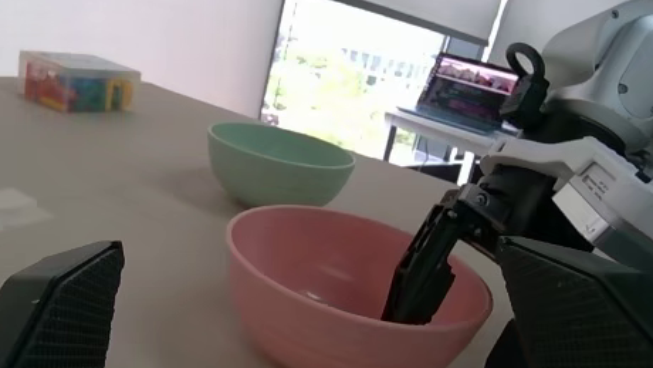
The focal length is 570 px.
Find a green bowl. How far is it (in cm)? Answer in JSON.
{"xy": [266, 165], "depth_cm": 43.5}
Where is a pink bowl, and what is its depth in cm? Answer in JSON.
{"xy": [310, 267], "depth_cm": 33.7}
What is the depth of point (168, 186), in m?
0.494
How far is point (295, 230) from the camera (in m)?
0.335
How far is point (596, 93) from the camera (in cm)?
25.8
